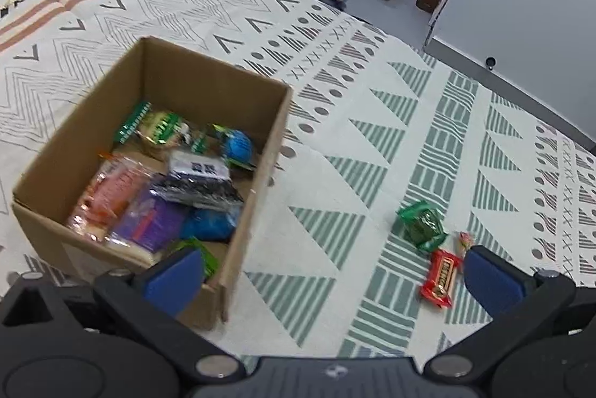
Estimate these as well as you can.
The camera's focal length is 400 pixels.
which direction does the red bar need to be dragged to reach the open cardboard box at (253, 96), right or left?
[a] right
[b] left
[b]

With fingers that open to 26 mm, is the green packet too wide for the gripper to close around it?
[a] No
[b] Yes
[b]

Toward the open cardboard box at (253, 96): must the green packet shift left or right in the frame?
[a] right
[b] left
[b]

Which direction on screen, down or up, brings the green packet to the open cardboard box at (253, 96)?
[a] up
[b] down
[a]

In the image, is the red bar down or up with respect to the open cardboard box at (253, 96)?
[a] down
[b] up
[a]

